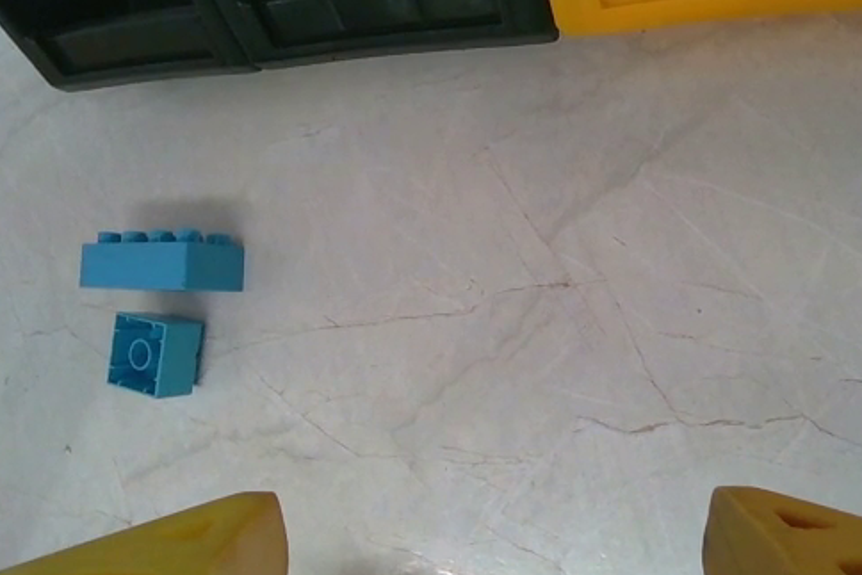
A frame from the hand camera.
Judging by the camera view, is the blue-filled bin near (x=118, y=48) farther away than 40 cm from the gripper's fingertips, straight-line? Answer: No
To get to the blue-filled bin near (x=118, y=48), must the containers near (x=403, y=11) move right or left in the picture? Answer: left
